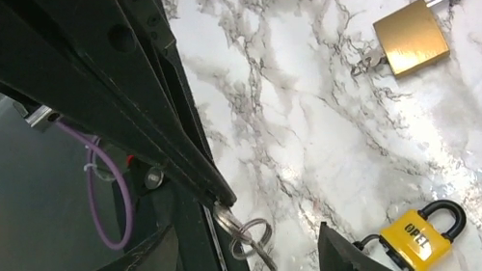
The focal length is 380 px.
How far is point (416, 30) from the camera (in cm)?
34.9
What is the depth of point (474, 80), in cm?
32.8
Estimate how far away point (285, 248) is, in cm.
37.6
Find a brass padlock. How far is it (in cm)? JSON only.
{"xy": [410, 36], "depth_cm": 35.2}
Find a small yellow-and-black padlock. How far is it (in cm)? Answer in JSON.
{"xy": [412, 243], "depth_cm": 29.4}
